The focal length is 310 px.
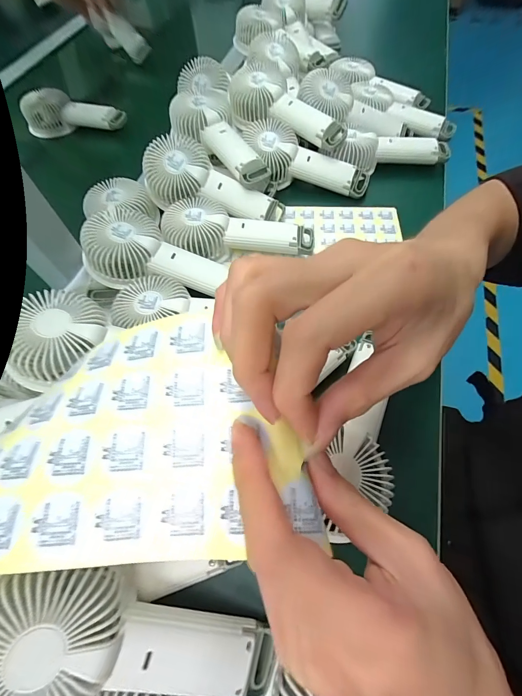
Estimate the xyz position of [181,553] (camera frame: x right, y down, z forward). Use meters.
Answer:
(-0.032, 0.083, 0.124)

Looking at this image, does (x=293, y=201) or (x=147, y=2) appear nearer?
(x=293, y=201)

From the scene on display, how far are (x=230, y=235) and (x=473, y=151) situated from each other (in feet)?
5.969

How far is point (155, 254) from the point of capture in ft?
1.081

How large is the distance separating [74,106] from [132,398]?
0.629 meters

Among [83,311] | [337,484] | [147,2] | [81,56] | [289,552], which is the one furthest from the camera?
[147,2]

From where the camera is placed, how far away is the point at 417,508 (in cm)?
25.9

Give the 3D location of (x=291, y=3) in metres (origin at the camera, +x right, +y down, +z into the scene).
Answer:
(0.055, -0.616, 0.552)

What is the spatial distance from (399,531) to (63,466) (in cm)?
14.8

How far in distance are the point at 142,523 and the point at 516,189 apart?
1.213 feet

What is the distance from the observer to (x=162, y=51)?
3.853 ft

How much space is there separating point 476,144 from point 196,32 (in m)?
1.413

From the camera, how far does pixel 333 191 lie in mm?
429

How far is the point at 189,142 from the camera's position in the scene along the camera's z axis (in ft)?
1.244

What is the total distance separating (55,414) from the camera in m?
0.149

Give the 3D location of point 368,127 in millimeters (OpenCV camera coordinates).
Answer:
(158, -326, 455)

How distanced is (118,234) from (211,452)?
27.9cm

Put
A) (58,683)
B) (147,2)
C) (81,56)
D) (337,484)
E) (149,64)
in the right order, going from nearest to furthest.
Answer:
(337,484), (58,683), (149,64), (81,56), (147,2)

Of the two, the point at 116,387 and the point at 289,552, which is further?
the point at 116,387

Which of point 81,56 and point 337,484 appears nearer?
point 337,484

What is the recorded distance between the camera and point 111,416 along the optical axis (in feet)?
0.464

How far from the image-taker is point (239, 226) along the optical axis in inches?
14.36

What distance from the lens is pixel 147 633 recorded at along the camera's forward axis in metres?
0.181
